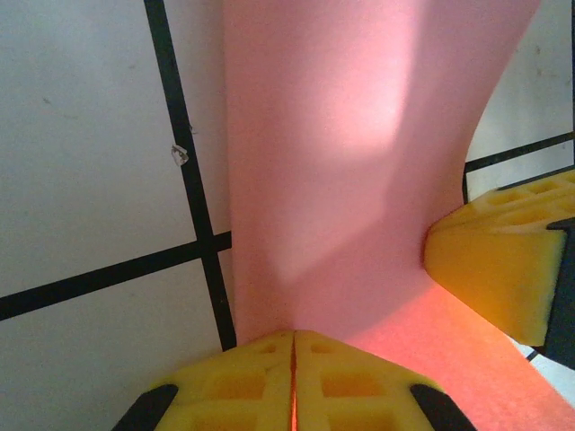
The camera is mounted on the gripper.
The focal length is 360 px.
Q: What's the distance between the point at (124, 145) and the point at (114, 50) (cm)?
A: 1.8 centimetres
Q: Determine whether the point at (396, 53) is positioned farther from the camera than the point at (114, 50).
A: yes
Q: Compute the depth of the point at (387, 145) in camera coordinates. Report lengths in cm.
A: 10.5 centimetres
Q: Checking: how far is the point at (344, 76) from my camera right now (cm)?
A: 9.2 centimetres
